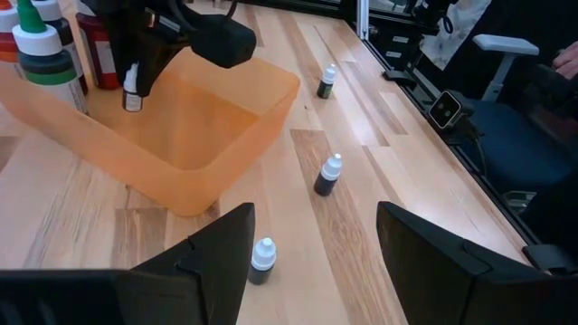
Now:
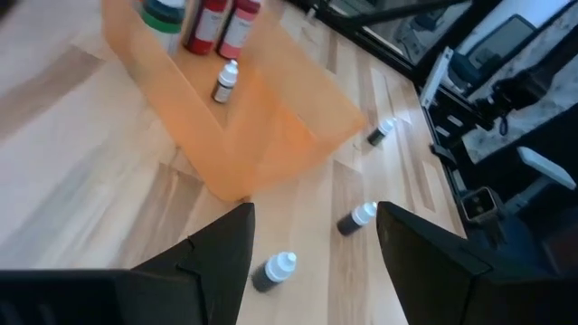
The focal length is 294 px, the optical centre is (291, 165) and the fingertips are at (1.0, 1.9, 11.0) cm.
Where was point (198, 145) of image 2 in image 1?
[146, 178]
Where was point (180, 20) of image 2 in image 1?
[69, 64]
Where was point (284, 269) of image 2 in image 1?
[266, 255]
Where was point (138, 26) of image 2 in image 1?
[31, 89]
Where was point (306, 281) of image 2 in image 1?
[300, 255]
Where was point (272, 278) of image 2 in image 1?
[260, 268]
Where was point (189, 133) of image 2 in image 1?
[132, 171]
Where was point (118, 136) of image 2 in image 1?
[63, 202]
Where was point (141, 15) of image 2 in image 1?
[27, 78]
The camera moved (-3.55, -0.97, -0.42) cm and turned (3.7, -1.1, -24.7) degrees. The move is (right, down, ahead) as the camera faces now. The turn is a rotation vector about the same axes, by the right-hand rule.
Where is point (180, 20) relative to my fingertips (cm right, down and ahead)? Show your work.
Match in image 1: (69, 64)
Lens distortion: small
With the camera's turn undone = (69, 64) rotated by (-3.7, 1.1, 24.7) degrees = (139, 7)
Parallax in x = 139 - 180 = -41 px
Pixels from centre = 139 - 291 = -152 px
Depth = (focal length * move right - pixels from centre * move ahead) / parallax = (294 * (-3.55) - (-152) * (-0.42)) / (-41) = (-1043.7 - 63.84) / (-41) = -1107.54 / (-41) = 27.0 cm
Right of the camera ~ -10.3 cm
Down from the camera ~ -13.5 cm
From the fingertips = (right, down, depth) - fingertips = (-10.3, -13.5, 27.0) - (1.0, 1.9, 11.0) = (-11.3, -15.4, 16.0) cm
If I closed now, would that point be between the fingertips? no
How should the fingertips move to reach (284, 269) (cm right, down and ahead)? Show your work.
Match in image 1: (266, 255)
Lens distortion: small
With the camera's turn undone = (266, 255) rotated by (-3.7, 1.1, 24.7) degrees = (231, 257)
Parallax in x = 231 - 284 = -53 px
Pixels from centre = 231 - 291 = -60 px
Depth = (focal length * move right - pixels from centre * move ahead) / parallax = (294 * (-3.55) - (-60) * (-0.42)) / (-53) = (-1043.7 - 25.2) / (-53) = -1068.9 / (-53) = 20.2 cm
Right of the camera = (x - centre x) * depth / focal length = (284 - 291) * 20.2 / 294 = -0.5 cm
Down from the camera = (y - centre y) * depth / focal length = (269 - 165) * 20.2 / 294 = 7.1 cm
From the fingertips = (right, down, depth) - fingertips = (-0.5, 7.1, 20.2) - (1.0, 1.9, 11.0) = (-1.5, 5.2, 9.2) cm
If I closed now, would that point be between the fingertips? no
